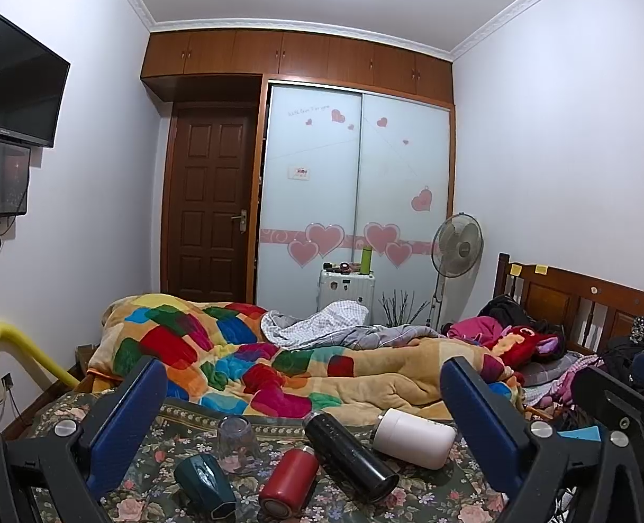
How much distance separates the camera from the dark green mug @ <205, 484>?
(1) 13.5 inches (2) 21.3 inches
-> (1) 13.5 inches
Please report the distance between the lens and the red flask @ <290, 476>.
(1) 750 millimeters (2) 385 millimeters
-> (2) 385 millimeters
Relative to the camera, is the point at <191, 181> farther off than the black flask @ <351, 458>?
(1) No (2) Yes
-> (2) Yes
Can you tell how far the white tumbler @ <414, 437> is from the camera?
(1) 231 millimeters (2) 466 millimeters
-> (2) 466 millimeters
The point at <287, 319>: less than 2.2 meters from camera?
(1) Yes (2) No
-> (1) Yes
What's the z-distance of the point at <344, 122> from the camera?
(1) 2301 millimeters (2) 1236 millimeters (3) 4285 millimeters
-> (1) 2301 millimeters
